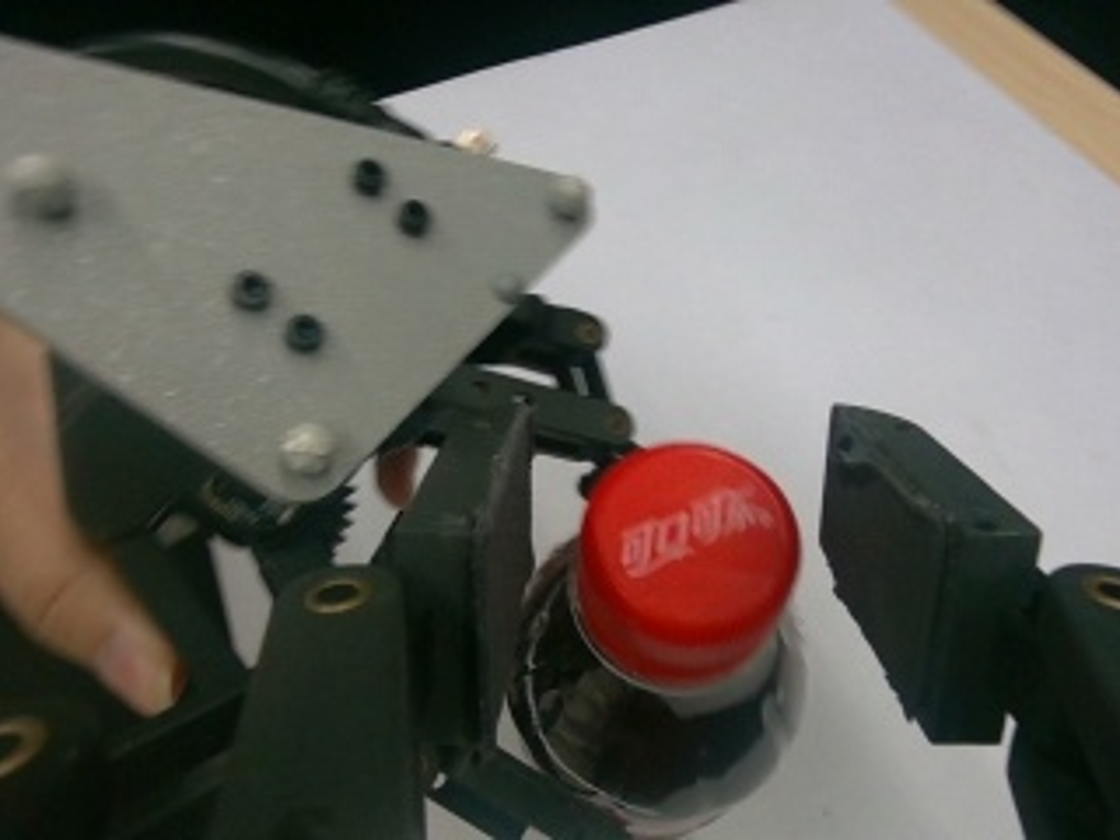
Query: Quick one: is the red cap under 40 millimetres wide? Yes or no?
Result: Yes
Query: Which one is farther, camera-wise: the red cap or the bottle?
Result: The bottle
